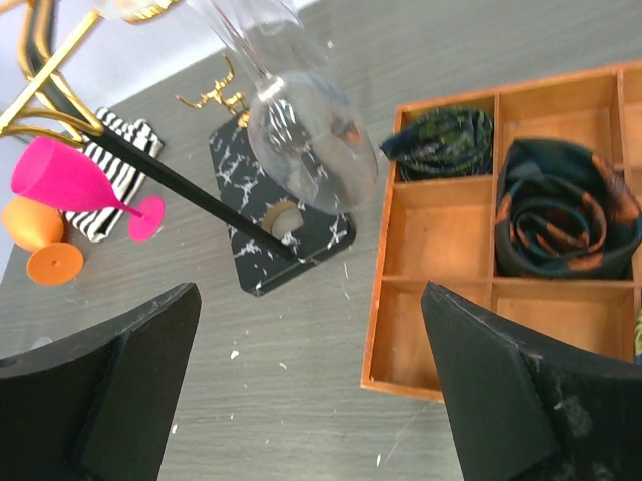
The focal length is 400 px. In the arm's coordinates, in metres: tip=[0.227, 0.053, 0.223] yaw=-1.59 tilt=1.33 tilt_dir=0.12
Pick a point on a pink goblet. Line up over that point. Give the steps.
Pink goblet: at (54, 174)
Where the gripper would land: (441, 362)
Error right in the picture: about -0.372 m
Error up in the picture: about 0.212 m
Picture right, in the arm's axes = (cos(yaw), sin(yaw)) = (cos(-1.59), sin(-1.59)) = (-0.019, -1.000)
Picture up, in the arm's axes = (-sin(yaw), cos(yaw)) = (1.000, -0.019)
Move = error right * picture right + error up * picture up = -0.372 * (-0.019, -1.000) + 0.212 * (1.000, -0.019) = (0.219, 0.368) m
Target = tip + move = (0.227, 0.053) + (0.219, 0.368) = (0.446, 0.421) m
Distance to move = sqrt(0.219^2 + 0.368^2) = 0.428 m
Lined up before moving (within 0.02 m)? 0.428 >= 0.02, so no
